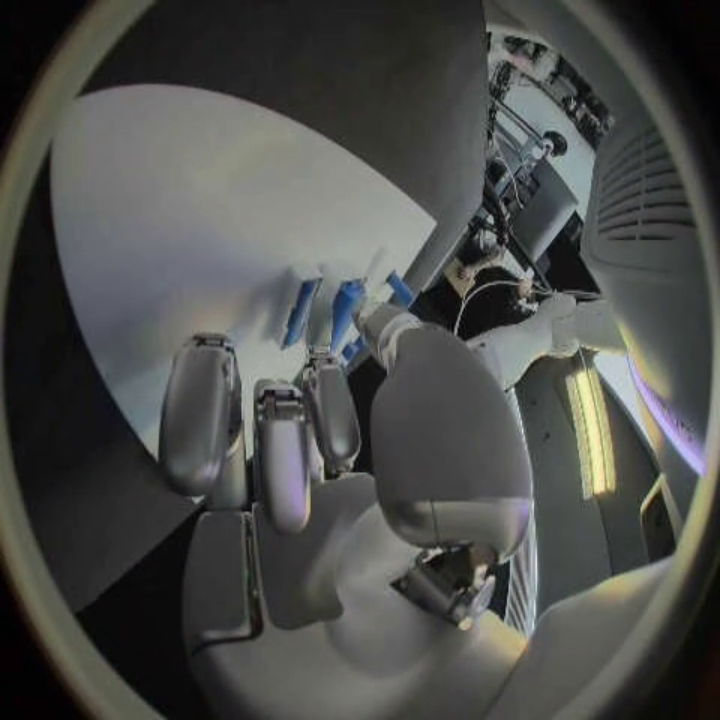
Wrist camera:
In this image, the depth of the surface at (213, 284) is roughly 0.08 m.
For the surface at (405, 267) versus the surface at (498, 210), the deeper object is the surface at (498, 210).
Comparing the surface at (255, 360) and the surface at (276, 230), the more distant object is the surface at (255, 360).
